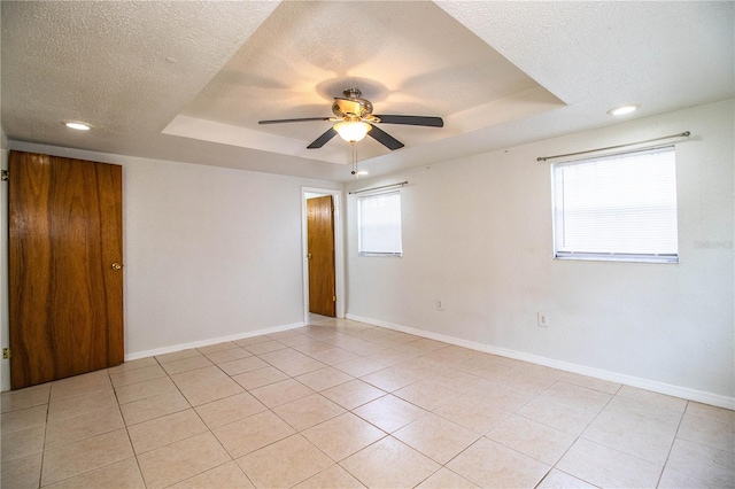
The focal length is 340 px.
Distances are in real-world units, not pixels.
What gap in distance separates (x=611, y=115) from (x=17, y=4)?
3.51 meters

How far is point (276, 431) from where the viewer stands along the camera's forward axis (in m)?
2.24

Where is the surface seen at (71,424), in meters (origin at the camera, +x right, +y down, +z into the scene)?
(-2.03, 1.23, 2.36)

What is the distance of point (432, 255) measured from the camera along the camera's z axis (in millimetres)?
4312

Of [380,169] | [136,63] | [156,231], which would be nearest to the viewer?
[136,63]

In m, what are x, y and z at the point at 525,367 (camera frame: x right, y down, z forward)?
(1.50, 1.17, 3.27)

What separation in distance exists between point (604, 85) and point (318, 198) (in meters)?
4.37

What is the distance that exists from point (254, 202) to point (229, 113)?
1700 millimetres

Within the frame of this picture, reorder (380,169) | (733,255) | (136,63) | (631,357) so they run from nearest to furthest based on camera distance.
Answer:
(136,63) < (733,255) < (631,357) < (380,169)

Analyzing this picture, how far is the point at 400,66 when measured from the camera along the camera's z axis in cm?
227

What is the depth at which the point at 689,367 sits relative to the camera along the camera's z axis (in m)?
2.57

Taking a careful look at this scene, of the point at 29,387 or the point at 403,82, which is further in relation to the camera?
the point at 29,387

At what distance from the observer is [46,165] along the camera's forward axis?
3.11 m

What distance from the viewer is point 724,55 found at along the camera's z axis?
1.83 metres

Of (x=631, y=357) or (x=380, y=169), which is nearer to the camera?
(x=631, y=357)

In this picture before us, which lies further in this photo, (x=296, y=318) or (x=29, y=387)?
(x=296, y=318)

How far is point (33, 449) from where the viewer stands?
2.07 m

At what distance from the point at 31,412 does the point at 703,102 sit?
5.38m

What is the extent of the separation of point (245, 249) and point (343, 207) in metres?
1.77

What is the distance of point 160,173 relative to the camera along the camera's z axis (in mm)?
3850

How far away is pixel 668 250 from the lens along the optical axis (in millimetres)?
2668

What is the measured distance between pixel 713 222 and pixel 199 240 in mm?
4799

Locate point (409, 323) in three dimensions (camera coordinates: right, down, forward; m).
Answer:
(0.56, 1.05, 4.61)
